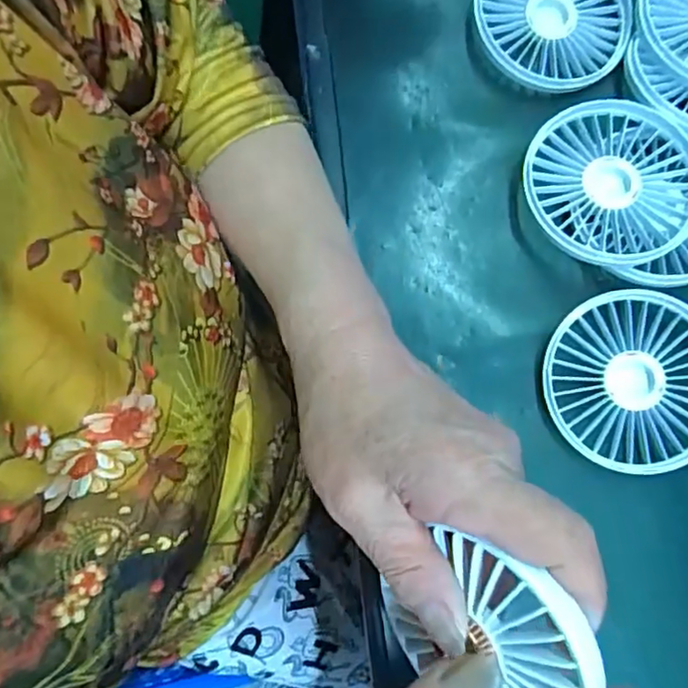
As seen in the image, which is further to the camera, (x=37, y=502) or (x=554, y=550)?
(x=37, y=502)

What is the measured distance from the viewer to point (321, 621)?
475 mm

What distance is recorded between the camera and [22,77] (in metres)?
0.18

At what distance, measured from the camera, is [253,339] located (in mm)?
340

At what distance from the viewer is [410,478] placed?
0.632 ft

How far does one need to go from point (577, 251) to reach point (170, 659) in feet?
1.29

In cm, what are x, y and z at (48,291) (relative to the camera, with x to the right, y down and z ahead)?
(-9.0, -1.6, 19.2)

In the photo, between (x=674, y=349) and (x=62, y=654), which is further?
(x=674, y=349)

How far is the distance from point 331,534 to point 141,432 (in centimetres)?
30.6

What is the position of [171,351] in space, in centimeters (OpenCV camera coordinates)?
(-6.4, 0.3, 23.3)

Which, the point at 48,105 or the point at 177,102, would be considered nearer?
the point at 48,105

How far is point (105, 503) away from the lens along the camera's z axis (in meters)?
0.23

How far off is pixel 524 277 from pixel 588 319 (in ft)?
0.13

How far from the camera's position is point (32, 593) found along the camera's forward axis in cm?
21.8

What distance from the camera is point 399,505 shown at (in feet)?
0.67

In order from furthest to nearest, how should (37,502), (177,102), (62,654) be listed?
(177,102) → (62,654) → (37,502)

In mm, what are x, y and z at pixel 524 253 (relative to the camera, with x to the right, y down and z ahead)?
(98, -49, 333)

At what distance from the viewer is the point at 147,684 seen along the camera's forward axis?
0.60 meters

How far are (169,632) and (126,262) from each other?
237mm

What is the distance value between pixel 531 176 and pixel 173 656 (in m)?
0.41

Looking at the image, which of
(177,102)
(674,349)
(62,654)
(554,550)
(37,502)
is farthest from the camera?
(674,349)

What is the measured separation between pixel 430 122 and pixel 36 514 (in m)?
0.27

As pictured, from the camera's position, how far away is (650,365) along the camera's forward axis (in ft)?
1.00
